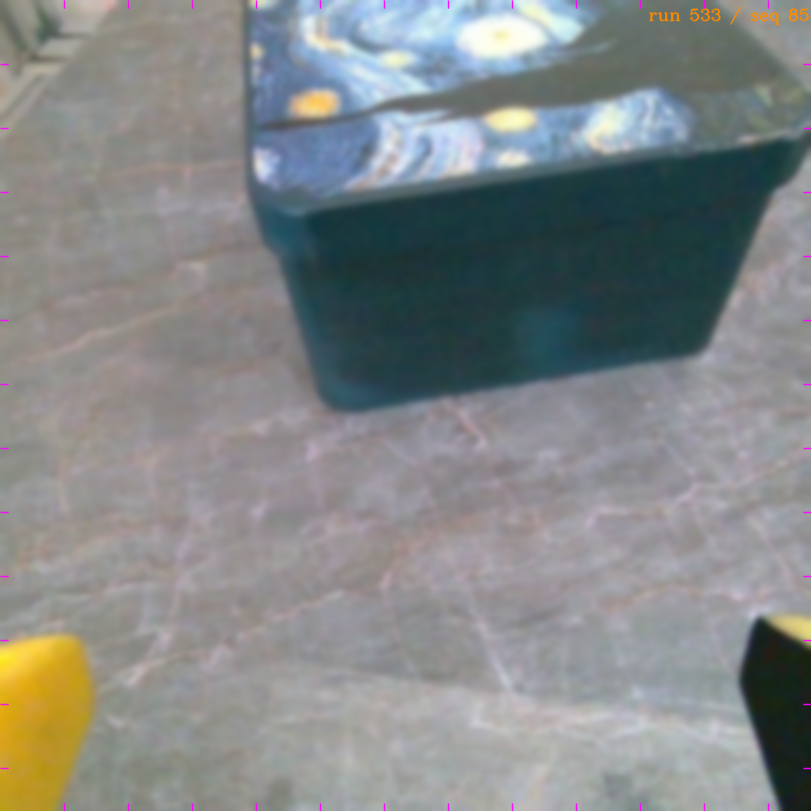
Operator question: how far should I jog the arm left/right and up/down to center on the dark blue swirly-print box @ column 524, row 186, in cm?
Needs 2.3 centimetres right and 5.3 centimetres up to point at the dark blue swirly-print box @ column 524, row 186.
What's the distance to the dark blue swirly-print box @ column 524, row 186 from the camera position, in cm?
Roughly 14.0 centimetres.
